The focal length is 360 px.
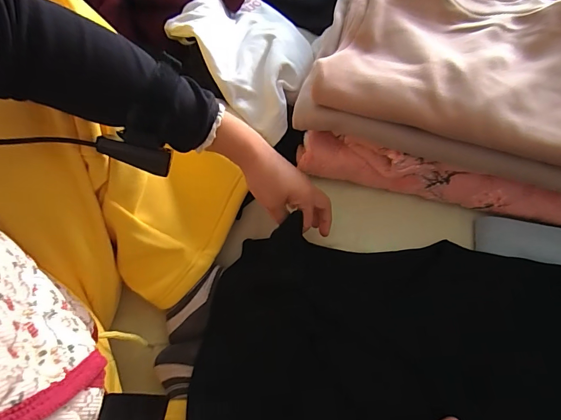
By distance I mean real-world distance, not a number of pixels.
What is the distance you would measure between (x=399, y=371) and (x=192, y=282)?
29.8cm

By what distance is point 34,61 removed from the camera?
0.303 m

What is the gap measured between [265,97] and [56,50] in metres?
0.263

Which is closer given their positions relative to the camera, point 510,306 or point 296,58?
point 510,306

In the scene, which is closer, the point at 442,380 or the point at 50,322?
the point at 50,322

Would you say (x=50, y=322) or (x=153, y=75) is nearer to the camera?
(x=50, y=322)

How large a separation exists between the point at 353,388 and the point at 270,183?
0.284 metres

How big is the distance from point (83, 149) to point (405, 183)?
0.397 metres

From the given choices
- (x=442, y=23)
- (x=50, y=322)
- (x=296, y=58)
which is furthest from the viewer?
(x=296, y=58)

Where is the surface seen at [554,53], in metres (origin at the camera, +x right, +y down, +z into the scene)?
(0.345, -0.196, 0.424)

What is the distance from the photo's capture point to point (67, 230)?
1.365 ft

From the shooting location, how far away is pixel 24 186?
1.288 feet

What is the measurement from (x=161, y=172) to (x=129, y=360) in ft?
0.905

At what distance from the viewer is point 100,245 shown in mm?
443

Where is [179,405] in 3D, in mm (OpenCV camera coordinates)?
(-122, 242, 449)

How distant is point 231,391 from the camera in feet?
1.451

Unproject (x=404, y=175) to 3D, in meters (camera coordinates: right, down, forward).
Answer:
(0.169, -0.047, 0.474)

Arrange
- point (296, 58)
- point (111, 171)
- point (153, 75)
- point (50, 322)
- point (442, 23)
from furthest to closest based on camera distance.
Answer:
1. point (296, 58)
2. point (442, 23)
3. point (111, 171)
4. point (153, 75)
5. point (50, 322)

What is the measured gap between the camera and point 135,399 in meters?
0.383

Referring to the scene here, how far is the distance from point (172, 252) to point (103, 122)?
0.181 meters

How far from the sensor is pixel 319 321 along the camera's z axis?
48.5 cm

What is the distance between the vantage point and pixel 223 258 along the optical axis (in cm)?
53.7

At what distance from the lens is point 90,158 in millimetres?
409
